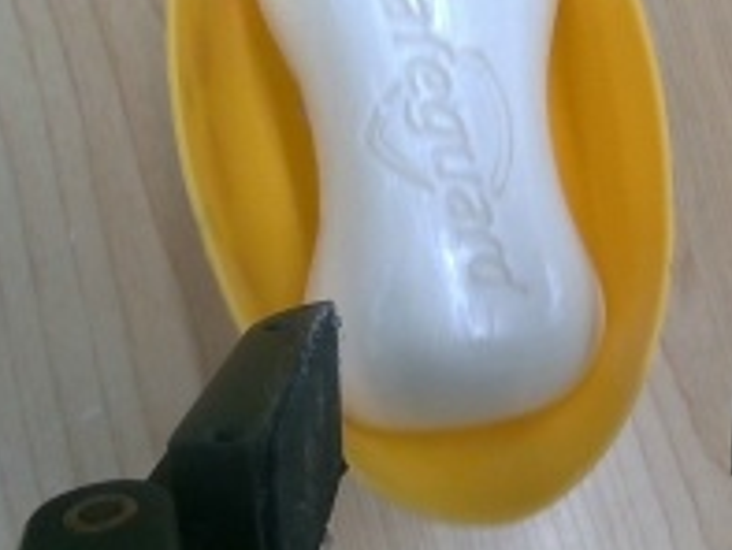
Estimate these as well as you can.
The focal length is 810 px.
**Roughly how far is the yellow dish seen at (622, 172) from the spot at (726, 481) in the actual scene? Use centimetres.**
Roughly 9.0 cm.

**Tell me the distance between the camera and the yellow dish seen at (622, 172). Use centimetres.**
Around 13.4 cm.

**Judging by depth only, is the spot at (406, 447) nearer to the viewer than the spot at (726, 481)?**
Yep

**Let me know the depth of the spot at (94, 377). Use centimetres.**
17.5 cm, roughly.

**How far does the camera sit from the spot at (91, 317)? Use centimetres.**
Around 17.5 cm.

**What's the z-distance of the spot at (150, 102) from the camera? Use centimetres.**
Maybe 17.9 cm.

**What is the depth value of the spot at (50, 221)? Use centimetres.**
The camera is 17.7 cm from the spot at (50, 221).

